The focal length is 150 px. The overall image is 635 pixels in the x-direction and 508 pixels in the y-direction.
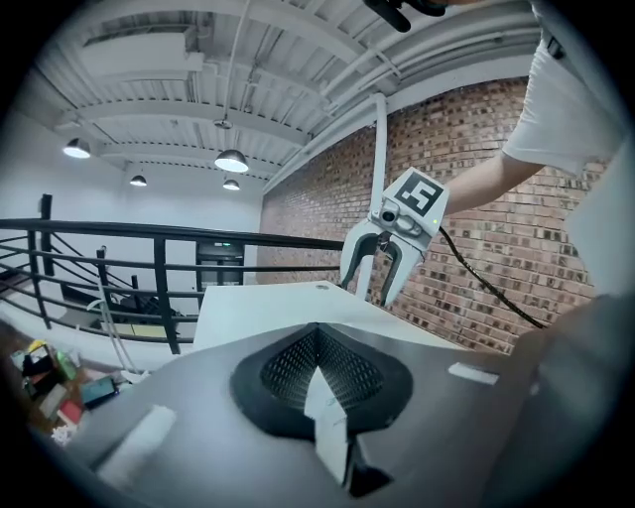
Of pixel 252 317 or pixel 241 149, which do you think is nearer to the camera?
pixel 252 317

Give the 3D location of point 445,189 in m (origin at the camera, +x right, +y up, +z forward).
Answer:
(0.185, 0.090, 0.168)

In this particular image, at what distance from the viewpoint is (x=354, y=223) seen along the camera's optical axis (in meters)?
1.60

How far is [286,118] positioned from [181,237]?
269.1 centimetres

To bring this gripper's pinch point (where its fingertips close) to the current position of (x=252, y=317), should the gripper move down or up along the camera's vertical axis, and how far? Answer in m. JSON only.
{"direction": "down", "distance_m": 0.140}

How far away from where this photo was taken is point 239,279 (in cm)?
613.6

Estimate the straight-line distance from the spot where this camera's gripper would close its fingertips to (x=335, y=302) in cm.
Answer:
49.2

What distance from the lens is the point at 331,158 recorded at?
2.00 meters

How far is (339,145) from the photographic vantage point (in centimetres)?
185.1

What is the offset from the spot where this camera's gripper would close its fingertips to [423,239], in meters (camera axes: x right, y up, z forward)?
(0.148, 0.071, 0.084)

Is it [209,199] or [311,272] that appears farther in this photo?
[209,199]

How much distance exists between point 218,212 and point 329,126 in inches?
184.78

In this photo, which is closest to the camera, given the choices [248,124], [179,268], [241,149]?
[179,268]

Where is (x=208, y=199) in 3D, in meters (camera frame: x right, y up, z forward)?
(-3.747, 1.779, 4.395)

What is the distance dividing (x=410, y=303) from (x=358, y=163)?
5.043 feet

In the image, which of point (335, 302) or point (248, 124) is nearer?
point (335, 302)

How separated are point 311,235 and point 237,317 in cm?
204.1

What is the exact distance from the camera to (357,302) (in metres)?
0.59

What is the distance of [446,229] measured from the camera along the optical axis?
2.740ft

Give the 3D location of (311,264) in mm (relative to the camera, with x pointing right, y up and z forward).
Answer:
(-95, -205, 2308)

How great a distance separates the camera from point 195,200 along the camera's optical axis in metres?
4.16

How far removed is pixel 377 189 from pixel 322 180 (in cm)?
124.5

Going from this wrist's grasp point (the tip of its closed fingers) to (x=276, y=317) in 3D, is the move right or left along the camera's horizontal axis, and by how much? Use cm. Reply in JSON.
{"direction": "left", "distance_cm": 13.0}

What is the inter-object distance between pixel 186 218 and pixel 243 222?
6.752 ft

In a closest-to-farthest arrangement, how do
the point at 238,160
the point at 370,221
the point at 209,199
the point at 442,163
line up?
the point at 370,221 < the point at 442,163 < the point at 238,160 < the point at 209,199

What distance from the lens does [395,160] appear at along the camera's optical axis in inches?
45.80

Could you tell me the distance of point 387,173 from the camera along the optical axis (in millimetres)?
1242
